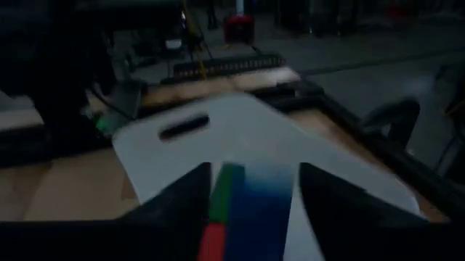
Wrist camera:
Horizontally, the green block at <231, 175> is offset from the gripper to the left.
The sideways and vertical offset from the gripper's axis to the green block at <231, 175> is 0.5 in left and 2.7 in down.
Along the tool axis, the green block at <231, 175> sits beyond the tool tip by 4.4 in.
